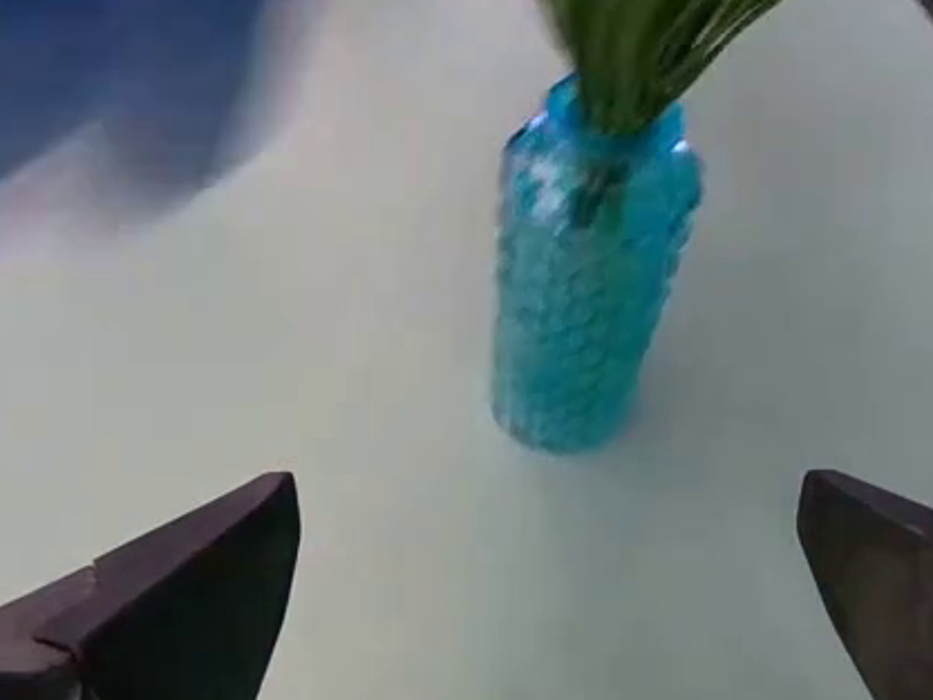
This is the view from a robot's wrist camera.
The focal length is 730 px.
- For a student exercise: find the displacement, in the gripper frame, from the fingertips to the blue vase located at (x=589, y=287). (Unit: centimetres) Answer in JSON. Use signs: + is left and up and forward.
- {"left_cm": -1.8, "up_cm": 1.2, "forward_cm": 9.9}
